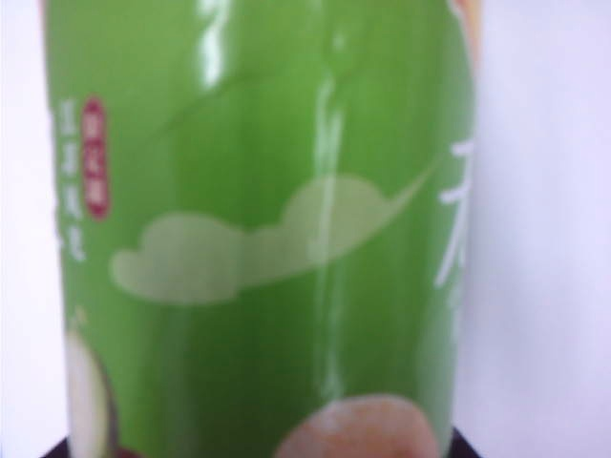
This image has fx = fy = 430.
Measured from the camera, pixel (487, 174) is 137 mm away.
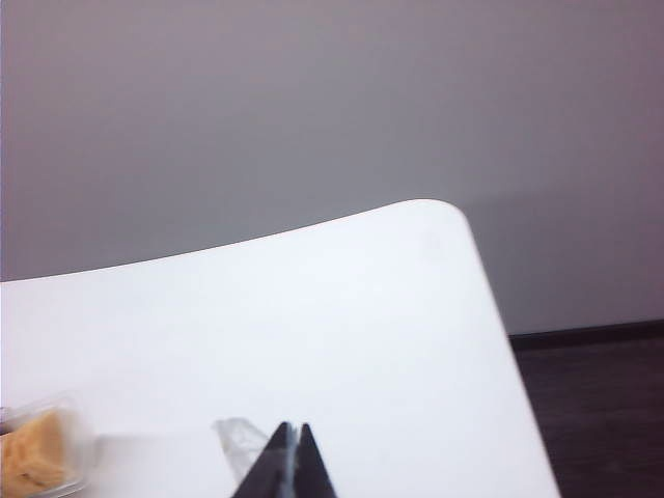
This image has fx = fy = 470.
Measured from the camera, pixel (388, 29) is 667 mm away.
